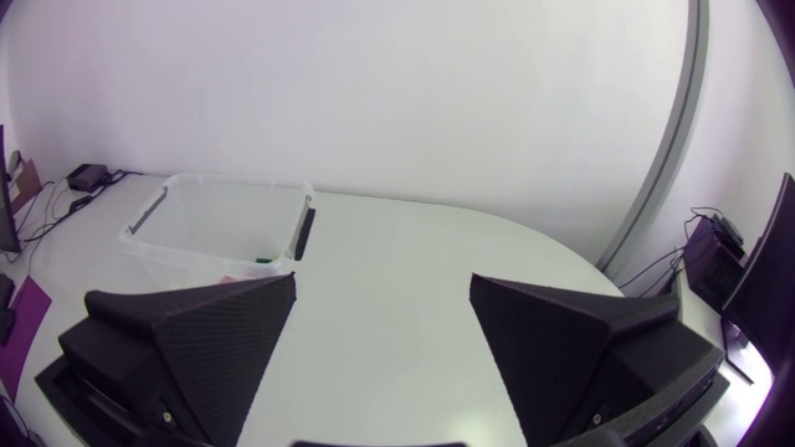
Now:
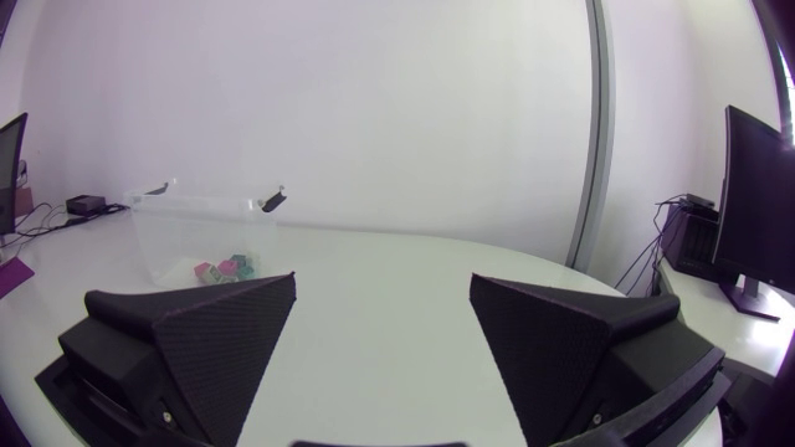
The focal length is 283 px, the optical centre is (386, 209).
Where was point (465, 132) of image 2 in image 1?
[525, 102]
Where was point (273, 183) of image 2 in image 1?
[294, 144]
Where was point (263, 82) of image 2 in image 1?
[275, 25]
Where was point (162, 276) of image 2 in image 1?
hidden
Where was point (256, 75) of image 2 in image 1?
[265, 16]
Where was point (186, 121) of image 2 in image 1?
[183, 75]
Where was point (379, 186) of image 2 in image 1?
[419, 154]
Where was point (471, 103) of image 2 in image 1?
[537, 70]
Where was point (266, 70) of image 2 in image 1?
[277, 9]
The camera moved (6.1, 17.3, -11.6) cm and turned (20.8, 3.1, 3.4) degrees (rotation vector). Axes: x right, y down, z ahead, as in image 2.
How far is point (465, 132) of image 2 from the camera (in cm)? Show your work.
Same point in image 1: (525, 102)
Lens distortion: too large to triangulate
Depth ≈ 76.2 cm
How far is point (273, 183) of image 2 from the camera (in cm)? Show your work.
Same point in image 1: (294, 144)
Lens distortion: small
Corrected for the turn = (294, 144) rotated by (-20.8, -3.1, -3.4) degrees = (277, 254)
Shift in y = 254 - 183 = 71 px
Pixels from centre = 254 - 209 = 45 px
Depth = (focal length × move down - pixels from centre × move ahead) / shift = (283 × 17.3 - 45 × (-11.6)) / 71 = (4895.9 - (-522)) / 71 = 5417.9 / 71 = 76.3 cm
